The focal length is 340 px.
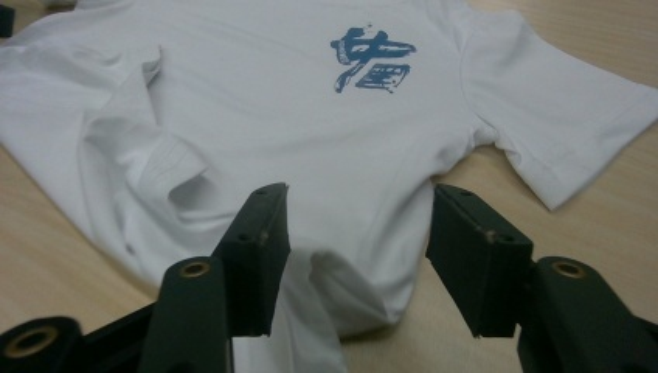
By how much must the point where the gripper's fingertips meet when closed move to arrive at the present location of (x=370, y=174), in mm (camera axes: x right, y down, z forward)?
(14, -13, 75)

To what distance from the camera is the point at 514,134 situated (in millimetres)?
204

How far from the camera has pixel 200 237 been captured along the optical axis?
0.543 ft

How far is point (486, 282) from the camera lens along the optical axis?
0.232 ft

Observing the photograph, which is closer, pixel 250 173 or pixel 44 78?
pixel 250 173

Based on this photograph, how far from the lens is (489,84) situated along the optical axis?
0.228 metres

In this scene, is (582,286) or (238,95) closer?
(582,286)

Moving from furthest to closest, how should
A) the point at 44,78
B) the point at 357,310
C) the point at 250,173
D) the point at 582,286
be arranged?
the point at 44,78 → the point at 250,173 → the point at 357,310 → the point at 582,286

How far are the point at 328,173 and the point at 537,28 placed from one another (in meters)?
0.218

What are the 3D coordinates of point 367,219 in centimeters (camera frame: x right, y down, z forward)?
(2.0, 1.7, 17.2)

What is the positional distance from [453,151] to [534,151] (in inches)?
1.88

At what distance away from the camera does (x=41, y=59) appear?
9.62 inches

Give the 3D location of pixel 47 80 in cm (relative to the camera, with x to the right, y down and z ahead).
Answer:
(-19.7, -7.5, 23.5)

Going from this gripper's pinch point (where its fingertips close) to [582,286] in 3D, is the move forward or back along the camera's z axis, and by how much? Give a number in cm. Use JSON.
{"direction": "back", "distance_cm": 5.2}

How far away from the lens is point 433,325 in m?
0.145

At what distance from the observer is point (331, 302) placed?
13.9 cm

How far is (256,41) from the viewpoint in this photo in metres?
0.256

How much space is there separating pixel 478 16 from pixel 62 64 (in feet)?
1.054

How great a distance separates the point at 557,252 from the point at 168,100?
9.46 inches

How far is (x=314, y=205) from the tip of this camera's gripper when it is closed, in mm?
66

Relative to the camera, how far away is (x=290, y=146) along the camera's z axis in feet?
0.653

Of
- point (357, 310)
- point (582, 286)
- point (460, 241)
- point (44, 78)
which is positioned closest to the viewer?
point (582, 286)

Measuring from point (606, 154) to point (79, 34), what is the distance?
37.8 centimetres

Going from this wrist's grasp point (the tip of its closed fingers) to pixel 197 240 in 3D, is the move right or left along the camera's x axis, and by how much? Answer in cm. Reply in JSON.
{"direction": "left", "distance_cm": 7.3}

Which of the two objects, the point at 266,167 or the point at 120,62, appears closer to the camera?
the point at 266,167

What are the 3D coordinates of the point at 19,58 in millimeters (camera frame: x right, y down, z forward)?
(-226, -93, 245)

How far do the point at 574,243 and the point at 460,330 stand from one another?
7.7 centimetres
